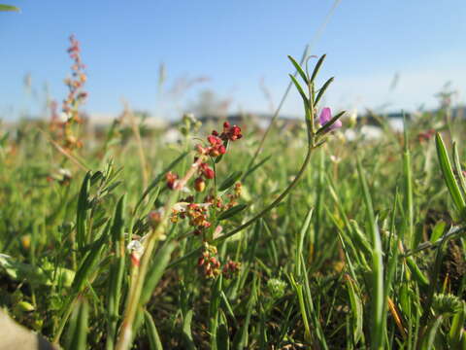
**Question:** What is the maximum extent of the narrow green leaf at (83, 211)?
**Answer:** about 0.038m

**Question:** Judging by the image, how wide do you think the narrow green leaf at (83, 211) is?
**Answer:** about 0.005m

